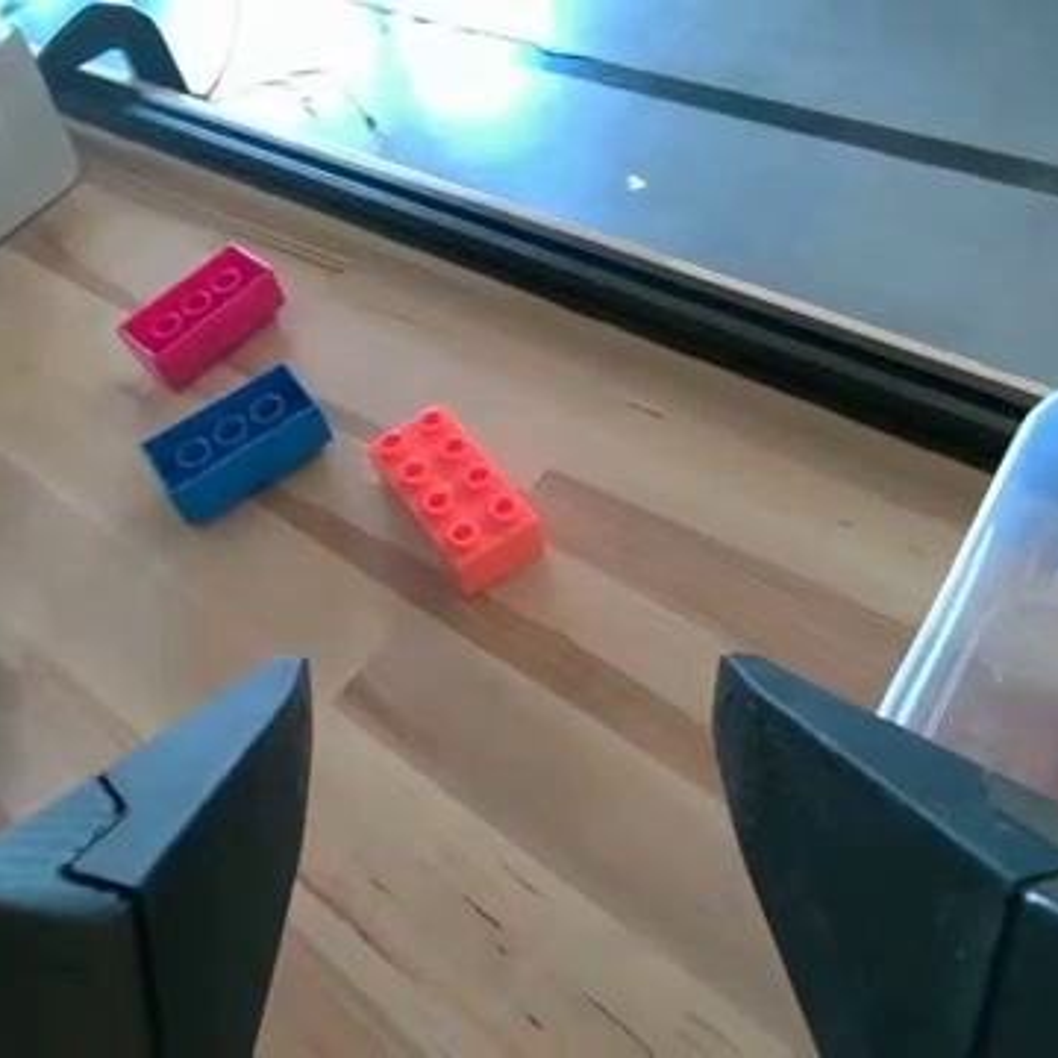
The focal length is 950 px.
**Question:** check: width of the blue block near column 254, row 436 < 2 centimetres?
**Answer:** no

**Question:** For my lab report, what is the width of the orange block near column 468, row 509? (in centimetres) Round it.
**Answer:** 3 centimetres

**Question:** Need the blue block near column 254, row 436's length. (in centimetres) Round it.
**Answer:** 6 centimetres

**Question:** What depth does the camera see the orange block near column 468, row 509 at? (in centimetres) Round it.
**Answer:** 32 centimetres

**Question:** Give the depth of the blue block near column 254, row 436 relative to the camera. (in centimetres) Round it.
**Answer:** 36 centimetres

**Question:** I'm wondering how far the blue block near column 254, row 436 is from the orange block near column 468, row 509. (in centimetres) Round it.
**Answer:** 10 centimetres

